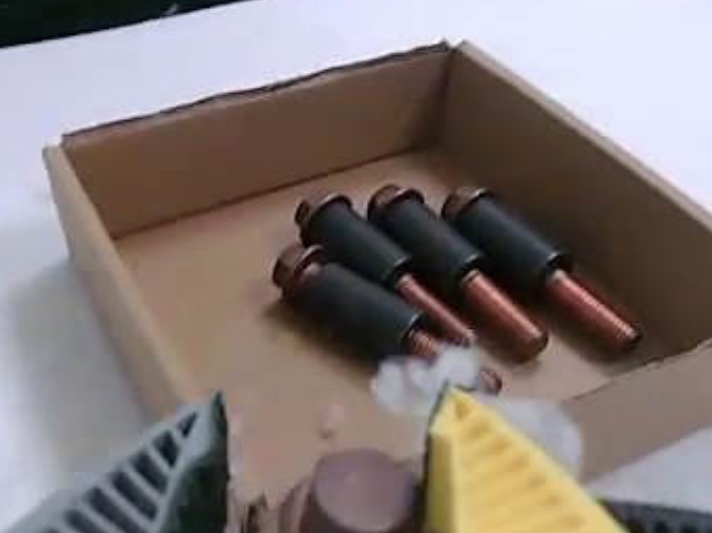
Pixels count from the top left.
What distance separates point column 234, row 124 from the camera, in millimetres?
306 mm.

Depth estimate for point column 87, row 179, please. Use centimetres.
29.1 cm.

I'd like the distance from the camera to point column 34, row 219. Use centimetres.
32.0 cm.

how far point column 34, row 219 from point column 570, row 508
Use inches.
10.1 in.

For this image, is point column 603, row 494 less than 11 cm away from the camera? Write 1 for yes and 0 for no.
0

